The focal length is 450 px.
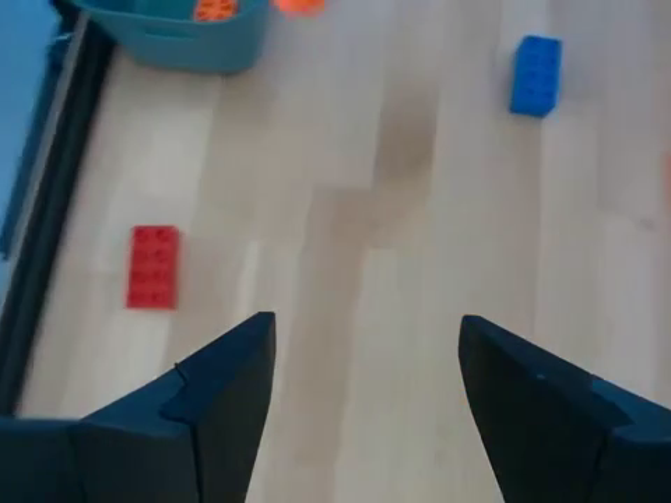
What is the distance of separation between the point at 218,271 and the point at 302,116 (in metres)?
0.152

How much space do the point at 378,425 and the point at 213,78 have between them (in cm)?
32.3

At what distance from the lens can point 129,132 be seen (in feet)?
1.271

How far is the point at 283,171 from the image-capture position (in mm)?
381

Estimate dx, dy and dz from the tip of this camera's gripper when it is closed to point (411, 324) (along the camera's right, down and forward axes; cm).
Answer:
(5.1, 3.7, 24.3)

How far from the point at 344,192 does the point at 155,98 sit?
0.614 feet

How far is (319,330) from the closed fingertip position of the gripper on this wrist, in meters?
0.246

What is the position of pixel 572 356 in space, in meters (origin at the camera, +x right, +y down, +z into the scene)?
(0.183, 0.082, 0.350)

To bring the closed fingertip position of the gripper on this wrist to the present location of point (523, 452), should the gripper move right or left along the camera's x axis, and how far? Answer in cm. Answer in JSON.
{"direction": "right", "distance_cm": 2.4}

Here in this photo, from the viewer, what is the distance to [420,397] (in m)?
0.341

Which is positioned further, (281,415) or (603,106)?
(603,106)

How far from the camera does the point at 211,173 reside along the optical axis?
14.94 inches

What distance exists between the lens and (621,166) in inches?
15.21

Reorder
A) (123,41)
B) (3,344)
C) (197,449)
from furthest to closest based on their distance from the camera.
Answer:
(123,41) > (3,344) > (197,449)

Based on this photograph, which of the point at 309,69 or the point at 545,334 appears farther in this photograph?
the point at 309,69

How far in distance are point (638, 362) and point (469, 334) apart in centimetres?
33.0

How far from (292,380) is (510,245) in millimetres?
205

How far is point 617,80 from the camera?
15.96 inches

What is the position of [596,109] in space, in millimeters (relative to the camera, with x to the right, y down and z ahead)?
(228, -124, 399)

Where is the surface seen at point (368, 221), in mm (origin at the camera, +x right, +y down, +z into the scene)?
(26, -24, 372)

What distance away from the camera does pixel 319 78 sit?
0.402m

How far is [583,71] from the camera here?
1.335ft

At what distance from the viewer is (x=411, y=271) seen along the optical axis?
1.190 ft

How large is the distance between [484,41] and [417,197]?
0.166 m

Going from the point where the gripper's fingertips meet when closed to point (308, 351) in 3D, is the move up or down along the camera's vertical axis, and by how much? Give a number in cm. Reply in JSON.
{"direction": "down", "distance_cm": 5.7}

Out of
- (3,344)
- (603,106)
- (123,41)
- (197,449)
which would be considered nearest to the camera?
(197,449)

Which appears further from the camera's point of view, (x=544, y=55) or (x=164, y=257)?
(x=544, y=55)
